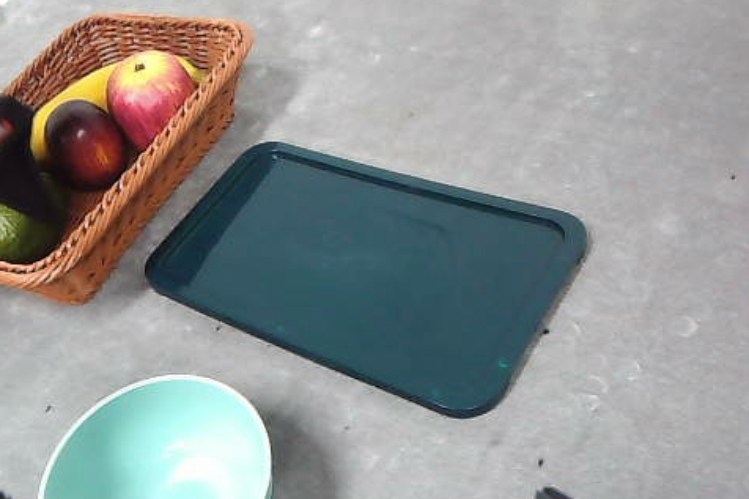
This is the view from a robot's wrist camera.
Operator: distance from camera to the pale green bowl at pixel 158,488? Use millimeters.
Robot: around 401mm
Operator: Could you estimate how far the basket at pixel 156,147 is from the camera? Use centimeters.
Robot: around 50.6cm
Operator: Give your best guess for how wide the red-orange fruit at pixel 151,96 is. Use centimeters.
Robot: around 6.9cm
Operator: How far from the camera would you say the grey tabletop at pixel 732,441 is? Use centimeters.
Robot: around 35.1cm
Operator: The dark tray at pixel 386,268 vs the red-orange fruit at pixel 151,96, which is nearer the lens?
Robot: the dark tray
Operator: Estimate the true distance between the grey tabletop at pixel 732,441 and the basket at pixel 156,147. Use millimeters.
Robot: around 394mm
